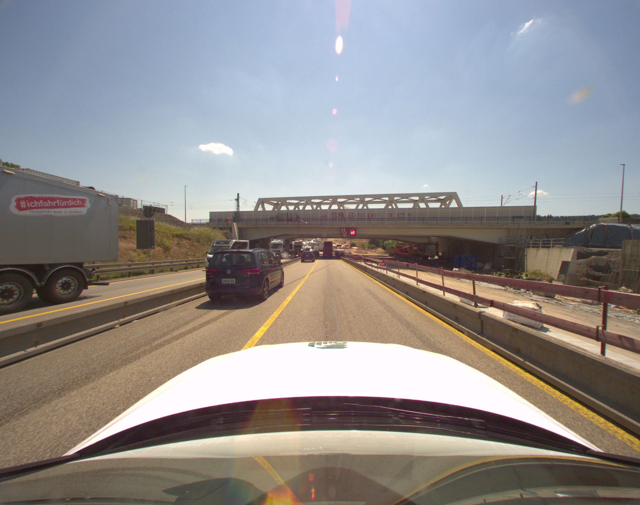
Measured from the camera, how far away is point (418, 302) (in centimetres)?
664

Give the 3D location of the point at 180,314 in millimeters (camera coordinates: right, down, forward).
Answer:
(-3602, 1557, 5977)

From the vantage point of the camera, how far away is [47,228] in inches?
271

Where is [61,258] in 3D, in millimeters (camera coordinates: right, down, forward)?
(-8044, 233, 7312)

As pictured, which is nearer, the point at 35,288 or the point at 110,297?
the point at 35,288

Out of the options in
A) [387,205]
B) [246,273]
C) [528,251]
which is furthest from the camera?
[387,205]

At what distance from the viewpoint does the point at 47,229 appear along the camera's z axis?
687 cm

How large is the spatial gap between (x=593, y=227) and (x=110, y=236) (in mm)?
54589

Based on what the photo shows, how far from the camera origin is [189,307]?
22.2 ft

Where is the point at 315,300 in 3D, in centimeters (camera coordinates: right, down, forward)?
(-27, 152, 745)

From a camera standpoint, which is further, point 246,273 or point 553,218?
point 553,218

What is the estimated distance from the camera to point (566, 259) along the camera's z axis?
91.0ft

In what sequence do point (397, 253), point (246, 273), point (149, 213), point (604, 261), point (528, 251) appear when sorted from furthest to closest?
point (397, 253), point (528, 251), point (604, 261), point (149, 213), point (246, 273)

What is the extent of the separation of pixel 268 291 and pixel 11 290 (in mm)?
6528

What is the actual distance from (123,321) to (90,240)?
5013mm

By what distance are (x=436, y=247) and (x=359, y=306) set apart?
5840 cm

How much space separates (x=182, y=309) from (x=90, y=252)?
15.5ft

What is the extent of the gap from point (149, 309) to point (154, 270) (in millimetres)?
13096

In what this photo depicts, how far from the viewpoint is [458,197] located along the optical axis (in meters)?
53.3

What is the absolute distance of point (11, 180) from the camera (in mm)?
6109

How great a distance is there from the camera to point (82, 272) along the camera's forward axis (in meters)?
7.82

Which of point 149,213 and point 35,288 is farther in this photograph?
point 149,213

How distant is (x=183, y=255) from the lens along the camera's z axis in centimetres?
2756
